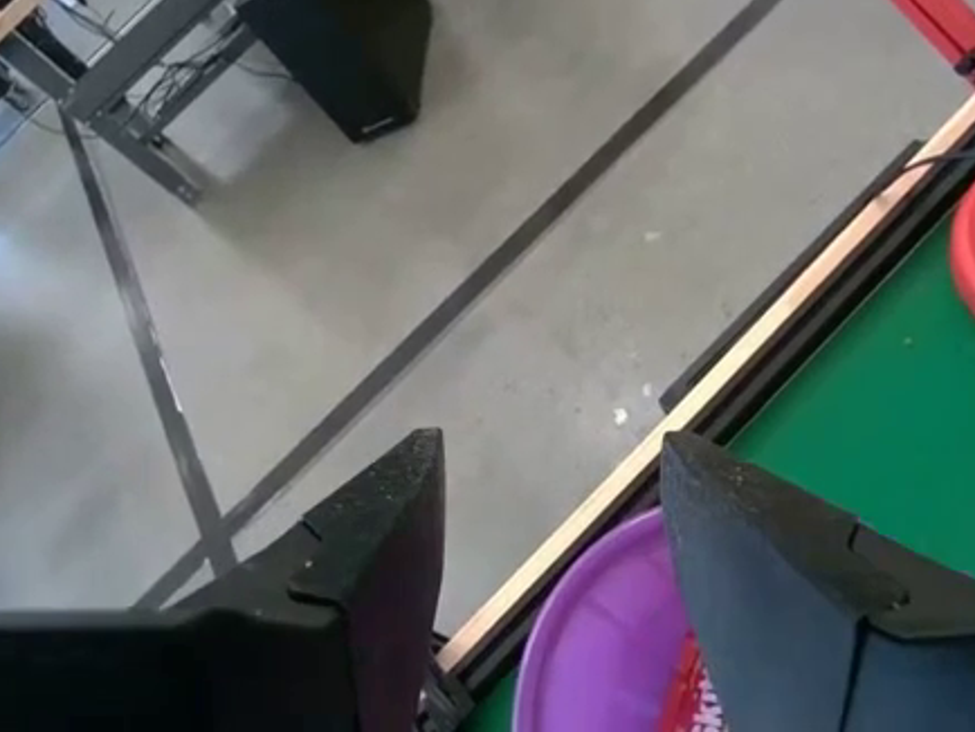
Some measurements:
Operator: In the gripper's own frame, what is the left/right and up/down move toward the purple bucket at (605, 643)?
A: right: 4.0 centimeters and up: 17.8 centimeters B: right: 4.0 centimeters and down: 17.8 centimeters C: left: 4.0 centimeters and down: 17.8 centimeters D: left: 4.0 centimeters and up: 17.8 centimeters
Robot: B: right: 4.0 centimeters and down: 17.8 centimeters
Operator: depth of the purple bucket
A: 58.3 centimeters B: 31.5 centimeters
Robot: B: 31.5 centimeters
